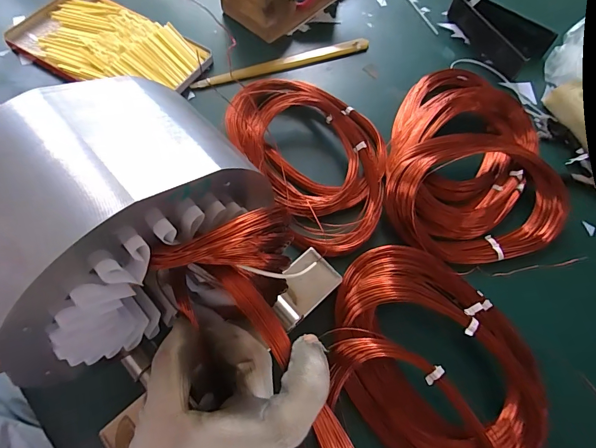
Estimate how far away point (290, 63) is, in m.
0.426
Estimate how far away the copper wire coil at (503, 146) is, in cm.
36.5
